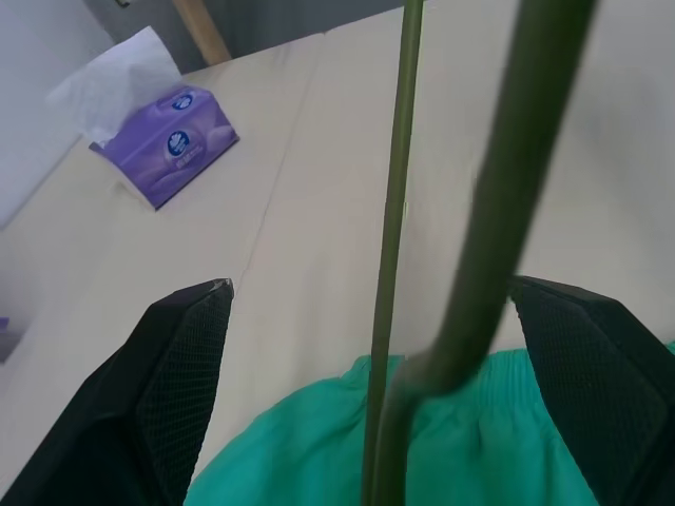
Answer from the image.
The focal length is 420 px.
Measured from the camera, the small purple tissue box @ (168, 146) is 15 inches away.
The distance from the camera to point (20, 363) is 13 inches.
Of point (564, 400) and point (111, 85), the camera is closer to point (564, 400).
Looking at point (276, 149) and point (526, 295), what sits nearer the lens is point (526, 295).
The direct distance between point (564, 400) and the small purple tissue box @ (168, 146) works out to 16 inches.
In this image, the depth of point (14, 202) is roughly 21 inches.
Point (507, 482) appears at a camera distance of 6 inches.
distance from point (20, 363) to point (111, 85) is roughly 10 inches
